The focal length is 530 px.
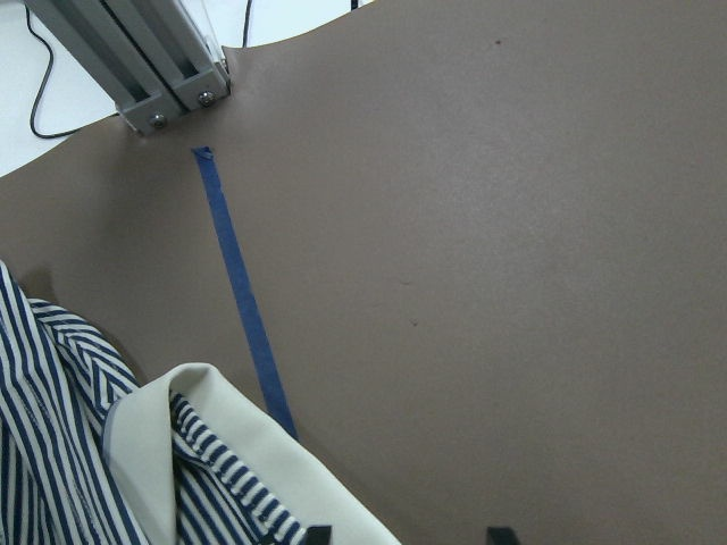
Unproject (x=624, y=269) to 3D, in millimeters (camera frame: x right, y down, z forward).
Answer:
(117, 0, 237)

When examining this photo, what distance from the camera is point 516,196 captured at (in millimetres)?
264

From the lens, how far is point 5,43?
1.994 feet

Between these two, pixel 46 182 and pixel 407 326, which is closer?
pixel 407 326

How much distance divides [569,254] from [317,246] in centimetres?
12.5

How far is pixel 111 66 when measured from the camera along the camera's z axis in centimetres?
29.0

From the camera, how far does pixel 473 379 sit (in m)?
0.23

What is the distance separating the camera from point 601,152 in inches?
10.38

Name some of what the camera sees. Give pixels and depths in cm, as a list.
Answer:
- collar [227, 454]: 23.2 cm

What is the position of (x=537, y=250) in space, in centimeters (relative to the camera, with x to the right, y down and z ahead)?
(8.2, -1.0, 25.0)

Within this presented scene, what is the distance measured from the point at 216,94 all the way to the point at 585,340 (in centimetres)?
25.4

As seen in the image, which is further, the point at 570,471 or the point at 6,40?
the point at 6,40

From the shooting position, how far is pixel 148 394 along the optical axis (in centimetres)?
24.5

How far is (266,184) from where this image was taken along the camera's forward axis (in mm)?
301

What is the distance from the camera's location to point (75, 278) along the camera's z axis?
0.995 feet

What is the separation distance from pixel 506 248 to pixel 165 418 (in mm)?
179

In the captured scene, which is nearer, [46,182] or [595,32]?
[595,32]

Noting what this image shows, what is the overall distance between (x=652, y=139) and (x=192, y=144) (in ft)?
0.85
